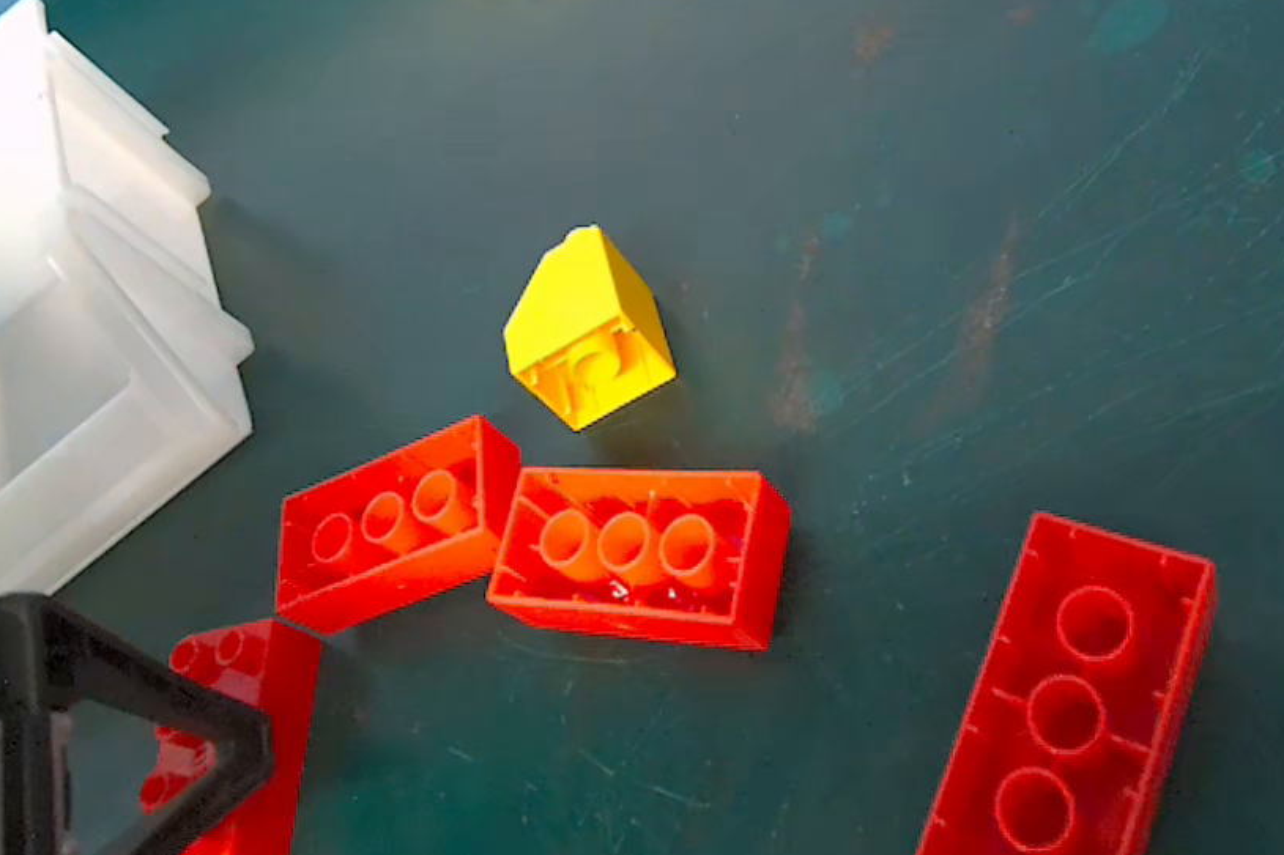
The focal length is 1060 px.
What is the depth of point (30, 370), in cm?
41.1
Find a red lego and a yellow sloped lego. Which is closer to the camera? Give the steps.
Red lego: pixel (1070, 726), depth ≈ 18.8 cm
Yellow sloped lego: pixel (588, 339), depth ≈ 25.9 cm
Depths: 18.8 < 25.9
Closer: red lego
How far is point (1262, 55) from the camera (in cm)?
24.7
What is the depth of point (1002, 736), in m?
0.19
